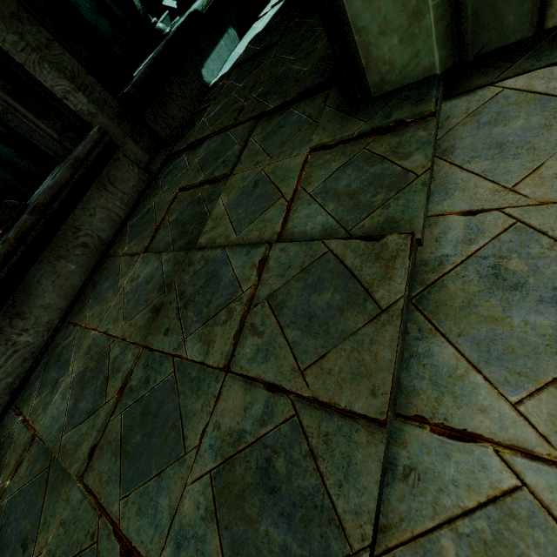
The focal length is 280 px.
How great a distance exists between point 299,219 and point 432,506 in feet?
4.60

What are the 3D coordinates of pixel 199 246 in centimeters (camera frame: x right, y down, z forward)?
(-60, -24, 212)

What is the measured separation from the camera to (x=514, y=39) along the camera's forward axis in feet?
4.71

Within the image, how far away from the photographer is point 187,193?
9.35 ft

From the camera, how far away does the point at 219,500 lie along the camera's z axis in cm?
111

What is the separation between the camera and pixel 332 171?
177 centimetres

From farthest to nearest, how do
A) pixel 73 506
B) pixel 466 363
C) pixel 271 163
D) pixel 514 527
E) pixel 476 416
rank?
pixel 271 163
pixel 73 506
pixel 466 363
pixel 476 416
pixel 514 527

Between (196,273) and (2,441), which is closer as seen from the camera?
(196,273)

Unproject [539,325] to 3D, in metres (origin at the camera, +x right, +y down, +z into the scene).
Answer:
(0.85, 0.15, 0.91)

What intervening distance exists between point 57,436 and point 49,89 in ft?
10.3

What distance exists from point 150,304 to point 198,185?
4.25ft

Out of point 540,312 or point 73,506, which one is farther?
point 73,506

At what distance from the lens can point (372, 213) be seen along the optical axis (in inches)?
56.3

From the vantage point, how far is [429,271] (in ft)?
3.91

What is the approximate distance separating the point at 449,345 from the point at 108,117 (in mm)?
3971

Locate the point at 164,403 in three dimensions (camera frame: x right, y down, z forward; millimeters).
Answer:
(-630, 687, 1532)

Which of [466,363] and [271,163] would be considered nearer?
[466,363]

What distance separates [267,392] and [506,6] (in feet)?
7.08

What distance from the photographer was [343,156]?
1790mm

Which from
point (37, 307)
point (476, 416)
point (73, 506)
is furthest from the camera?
point (37, 307)

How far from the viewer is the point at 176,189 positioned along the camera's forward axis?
3.03 m

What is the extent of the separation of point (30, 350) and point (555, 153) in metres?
3.94

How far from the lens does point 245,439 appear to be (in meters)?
1.17
